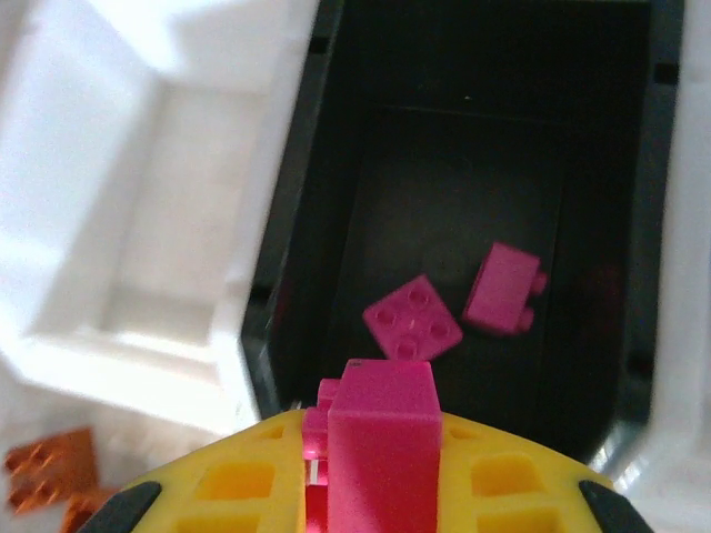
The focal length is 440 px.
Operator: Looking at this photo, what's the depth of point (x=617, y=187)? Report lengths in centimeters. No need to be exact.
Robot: Approx. 14 cm
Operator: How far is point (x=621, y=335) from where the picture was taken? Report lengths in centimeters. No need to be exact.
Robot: Approx. 12 cm
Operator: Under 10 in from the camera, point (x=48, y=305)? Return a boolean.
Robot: True
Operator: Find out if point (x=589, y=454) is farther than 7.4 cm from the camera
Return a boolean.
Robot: True
